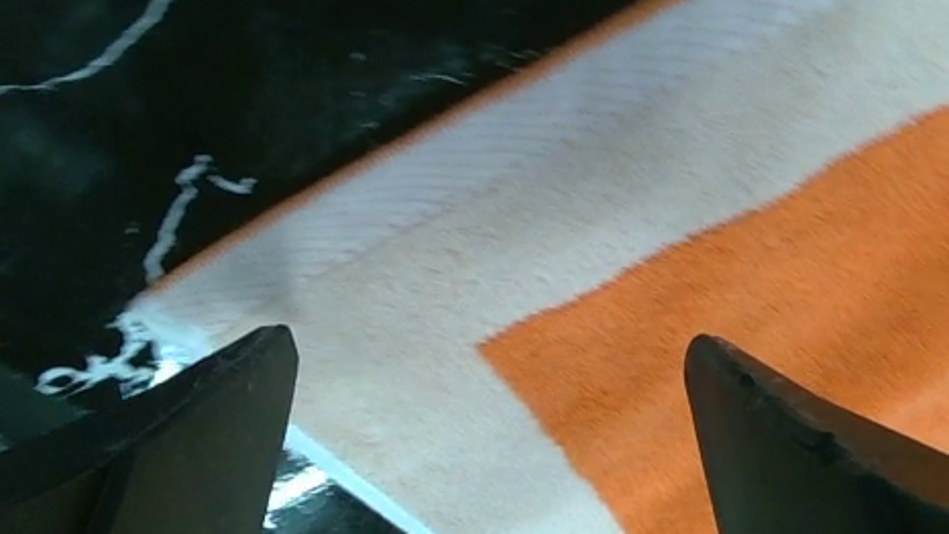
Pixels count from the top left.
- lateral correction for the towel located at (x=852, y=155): right
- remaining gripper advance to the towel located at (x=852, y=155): 39 millimetres
